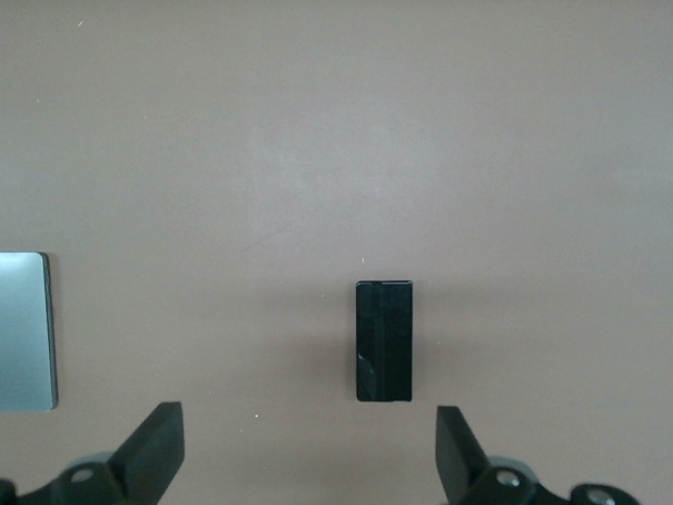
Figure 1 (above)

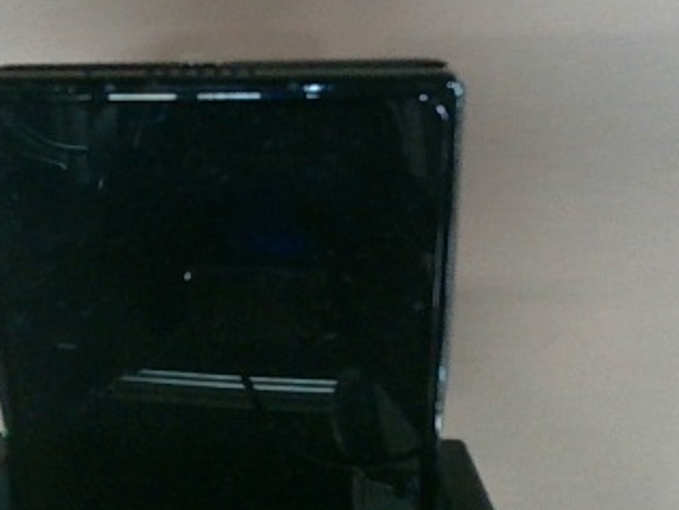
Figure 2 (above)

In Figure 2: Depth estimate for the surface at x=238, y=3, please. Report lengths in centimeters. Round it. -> 17cm
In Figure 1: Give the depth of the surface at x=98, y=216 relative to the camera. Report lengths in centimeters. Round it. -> 56cm
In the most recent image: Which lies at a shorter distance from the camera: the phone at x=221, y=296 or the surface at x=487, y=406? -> The phone at x=221, y=296
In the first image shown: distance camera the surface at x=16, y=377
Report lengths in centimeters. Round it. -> 57cm
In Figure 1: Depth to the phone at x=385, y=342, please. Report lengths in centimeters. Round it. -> 54cm
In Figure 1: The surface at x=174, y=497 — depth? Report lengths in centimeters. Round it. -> 58cm
